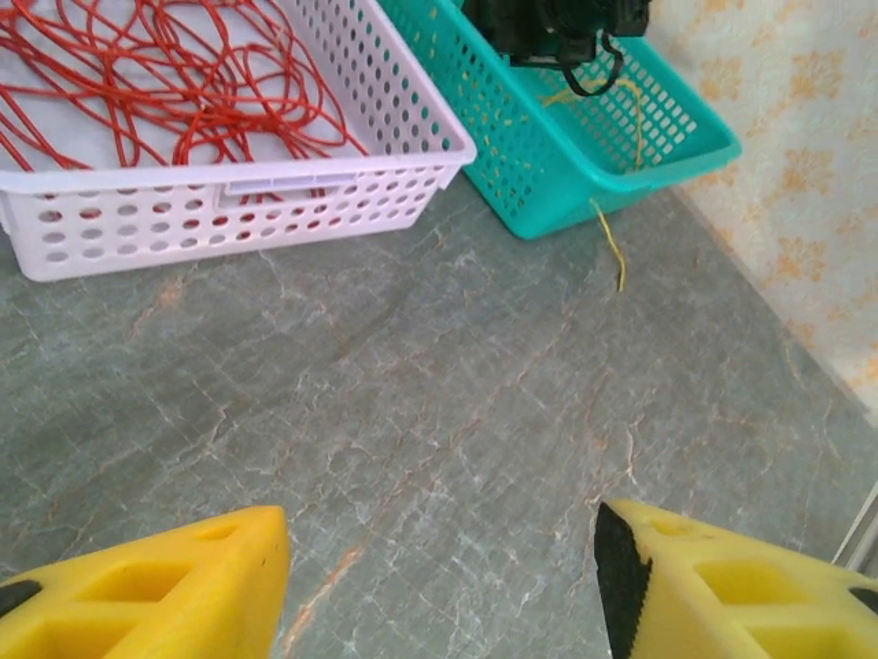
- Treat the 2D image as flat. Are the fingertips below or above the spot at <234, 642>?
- above
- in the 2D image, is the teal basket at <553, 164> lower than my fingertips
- no
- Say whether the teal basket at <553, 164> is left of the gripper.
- no
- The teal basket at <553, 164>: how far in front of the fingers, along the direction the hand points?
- 32 cm
